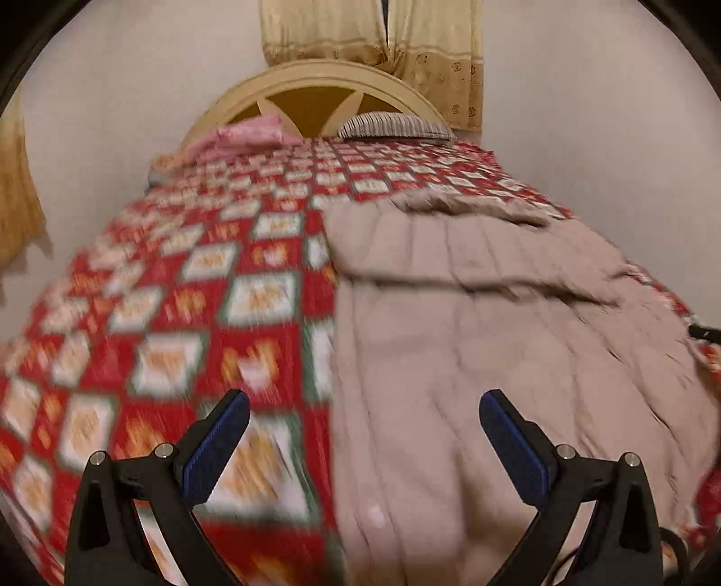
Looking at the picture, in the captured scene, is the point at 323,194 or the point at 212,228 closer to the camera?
the point at 212,228

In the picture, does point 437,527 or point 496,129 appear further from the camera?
point 496,129

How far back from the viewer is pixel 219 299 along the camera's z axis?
0.280 meters

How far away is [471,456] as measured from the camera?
0.134 meters

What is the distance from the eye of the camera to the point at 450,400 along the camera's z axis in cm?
16.1

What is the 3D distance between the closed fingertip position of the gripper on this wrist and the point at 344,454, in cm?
5.2

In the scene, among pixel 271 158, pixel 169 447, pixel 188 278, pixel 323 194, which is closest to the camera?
pixel 169 447

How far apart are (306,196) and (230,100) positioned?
57.03 inches

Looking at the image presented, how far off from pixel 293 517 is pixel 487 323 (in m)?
0.199

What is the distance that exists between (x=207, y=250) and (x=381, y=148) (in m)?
1.033

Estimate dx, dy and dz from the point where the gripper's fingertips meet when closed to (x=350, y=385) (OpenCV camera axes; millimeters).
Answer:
(-9, 14, 48)

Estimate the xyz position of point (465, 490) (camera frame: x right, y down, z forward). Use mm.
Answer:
(54, 96, 119)

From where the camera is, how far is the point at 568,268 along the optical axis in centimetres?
30.6

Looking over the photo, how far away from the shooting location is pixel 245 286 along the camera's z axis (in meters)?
0.298

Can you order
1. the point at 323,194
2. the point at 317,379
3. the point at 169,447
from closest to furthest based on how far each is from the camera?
the point at 169,447, the point at 317,379, the point at 323,194

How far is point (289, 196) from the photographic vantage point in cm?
54.7

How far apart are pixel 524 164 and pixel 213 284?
2190 millimetres

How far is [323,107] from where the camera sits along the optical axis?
1.353 meters

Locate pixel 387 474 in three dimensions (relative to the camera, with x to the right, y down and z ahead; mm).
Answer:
(12, 86, 129)

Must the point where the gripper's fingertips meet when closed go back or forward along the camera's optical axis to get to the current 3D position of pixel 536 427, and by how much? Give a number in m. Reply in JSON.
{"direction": "back", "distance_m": 0.058}

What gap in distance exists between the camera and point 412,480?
0.125 meters

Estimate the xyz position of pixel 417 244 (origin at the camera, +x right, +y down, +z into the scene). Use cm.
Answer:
(6.3, -8.0, 32.1)

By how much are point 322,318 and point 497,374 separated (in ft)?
0.530

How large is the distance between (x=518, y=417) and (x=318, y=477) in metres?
0.127

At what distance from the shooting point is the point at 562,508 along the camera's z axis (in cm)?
3.9

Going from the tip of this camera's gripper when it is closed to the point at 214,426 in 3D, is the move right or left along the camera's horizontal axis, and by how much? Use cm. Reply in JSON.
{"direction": "left", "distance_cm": 4.9}
